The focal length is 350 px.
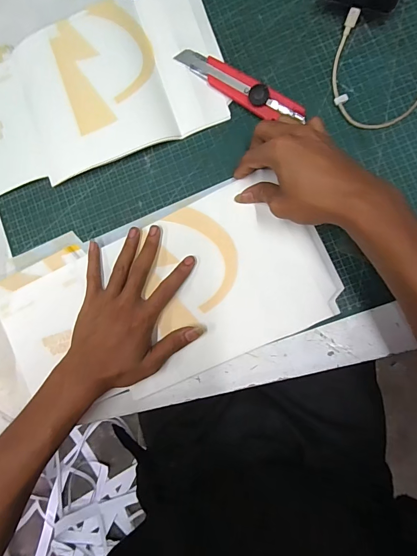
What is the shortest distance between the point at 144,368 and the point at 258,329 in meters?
0.128

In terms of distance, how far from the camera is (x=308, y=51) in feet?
1.277

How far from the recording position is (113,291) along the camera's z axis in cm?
37.2

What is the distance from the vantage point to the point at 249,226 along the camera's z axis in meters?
0.378

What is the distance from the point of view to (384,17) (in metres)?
0.381

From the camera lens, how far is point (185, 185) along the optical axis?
1.300ft

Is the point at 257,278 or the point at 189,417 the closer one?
the point at 257,278

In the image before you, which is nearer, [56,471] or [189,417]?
[189,417]

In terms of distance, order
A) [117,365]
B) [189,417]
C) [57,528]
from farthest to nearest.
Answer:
[57,528] → [189,417] → [117,365]

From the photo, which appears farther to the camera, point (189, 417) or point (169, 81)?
point (189, 417)

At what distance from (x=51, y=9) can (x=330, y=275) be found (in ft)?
1.593

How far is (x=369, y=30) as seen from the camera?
384mm

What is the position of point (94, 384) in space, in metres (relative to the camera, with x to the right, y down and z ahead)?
(-0.114, 0.106, 0.346)

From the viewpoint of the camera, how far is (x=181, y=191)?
396 mm

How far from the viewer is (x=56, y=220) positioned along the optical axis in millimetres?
410

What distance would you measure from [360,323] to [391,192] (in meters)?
0.150

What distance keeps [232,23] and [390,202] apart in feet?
0.949

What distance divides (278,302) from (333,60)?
0.903ft

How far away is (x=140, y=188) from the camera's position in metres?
0.402

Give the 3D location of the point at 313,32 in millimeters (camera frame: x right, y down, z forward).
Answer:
(118, -277, 388)

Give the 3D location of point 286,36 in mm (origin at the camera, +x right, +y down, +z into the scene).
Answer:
(89, -275, 391)

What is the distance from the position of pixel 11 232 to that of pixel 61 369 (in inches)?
7.42

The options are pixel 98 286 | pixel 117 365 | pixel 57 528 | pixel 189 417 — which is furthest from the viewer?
pixel 57 528
